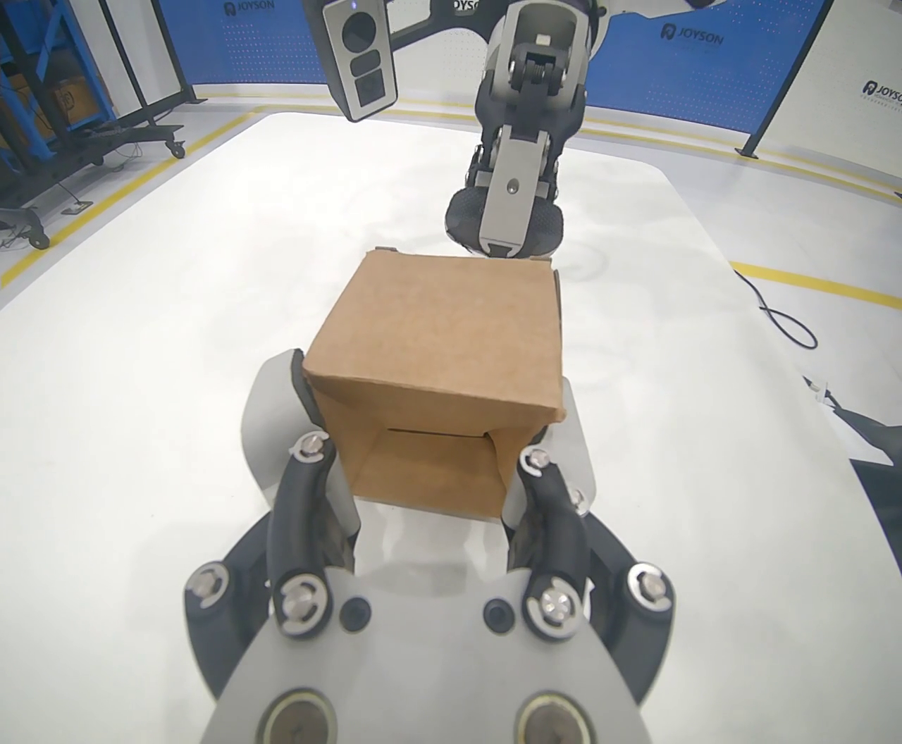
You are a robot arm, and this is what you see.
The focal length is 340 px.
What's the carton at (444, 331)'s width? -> About 2.9 inches
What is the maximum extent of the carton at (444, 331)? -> About 4.3 inches
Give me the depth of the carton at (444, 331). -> About 4.3 inches
